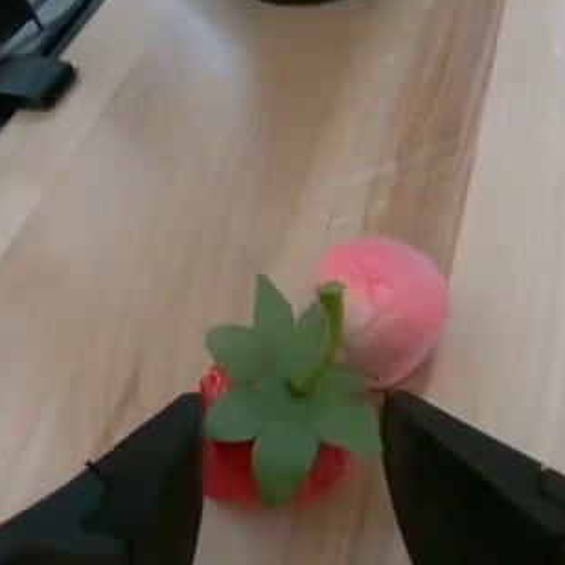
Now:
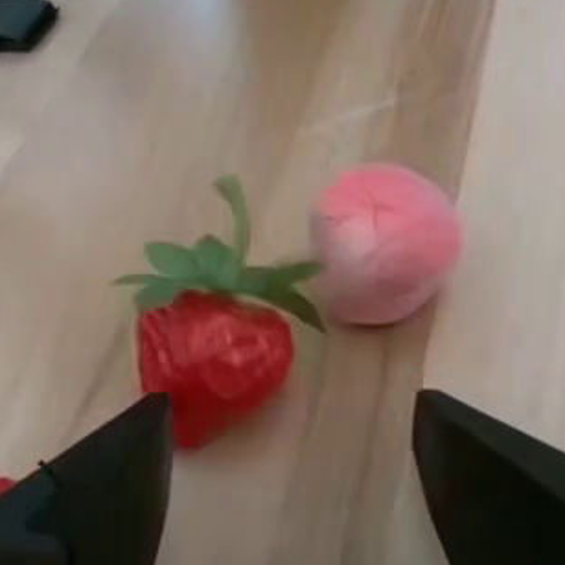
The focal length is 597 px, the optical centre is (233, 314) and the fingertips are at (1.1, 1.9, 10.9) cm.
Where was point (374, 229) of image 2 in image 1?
[371, 300]
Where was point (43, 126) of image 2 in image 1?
[61, 184]
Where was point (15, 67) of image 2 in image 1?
[35, 125]
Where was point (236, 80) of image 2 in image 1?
[241, 143]
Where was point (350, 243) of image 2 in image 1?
[351, 312]
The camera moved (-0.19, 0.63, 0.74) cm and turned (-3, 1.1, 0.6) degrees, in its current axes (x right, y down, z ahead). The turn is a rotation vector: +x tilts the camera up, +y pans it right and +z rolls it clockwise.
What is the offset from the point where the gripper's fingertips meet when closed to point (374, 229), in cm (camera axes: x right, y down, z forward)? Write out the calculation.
In image 1: (371, 300)
Lens distortion: small
Corrected for the turn = (371, 300) rotated by (3, -1.1, -0.6) degrees = (359, 267)
Shift in y = 267 - 229 = 38 px
Pixels from centre = 267 - 314 = -47 px
Depth = (focal length · move down - pixels from centre · move ahead) / shift = (597 · 0.63 - (-47) · 0.74) / 38 = (376.11 - (-34.78)) / 38 = 410.89 / 38 = 10.8 cm
Right of the camera = (x - centre x) · depth / focal length = (374 - 233) · 10.8 / 597 = 2.6 cm
Down from the camera = (y - centre y) · depth / focal length = (229 - 314) · 10.8 / 597 = -1.5 cm
Offset = (right, down, depth) - fingertips = (2.6, -1.5, 10.8) - (1.1, 1.9, 10.9) = (1.5, -3.4, -0.1) cm
Between the fingers? no
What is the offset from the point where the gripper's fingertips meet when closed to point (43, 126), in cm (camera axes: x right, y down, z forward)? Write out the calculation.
In image 1: (61, 184)
Lens distortion: small
Corrected for the turn = (61, 184) rotated by (3, -1.1, -0.6) degrees = (45, 152)
Shift in y = 152 - 126 = 26 px
Pixels from centre = 152 - 314 = -162 px
Depth = (focal length · move down - pixels from centre · move ahead) / shift = (597 · 0.63 - (-162) · 0.74) / 26 = (376.11 - (-119.88)) / 26 = 495.99 / 26 = 19.1 cm
Right of the camera = (x - centre x) · depth / focal length = (43 - 233) · 19.1 / 597 = -6.1 cm
Down from the camera = (y - centre y) · depth / focal length = (126 - 314) · 19.1 / 597 = -6.0 cm
Offset = (right, down, depth) - fingertips = (-6.1, -6.0, 19.1) - (1.1, 1.9, 10.9) = (-7.2, -7.9, 8.2) cm
Between the fingers? no
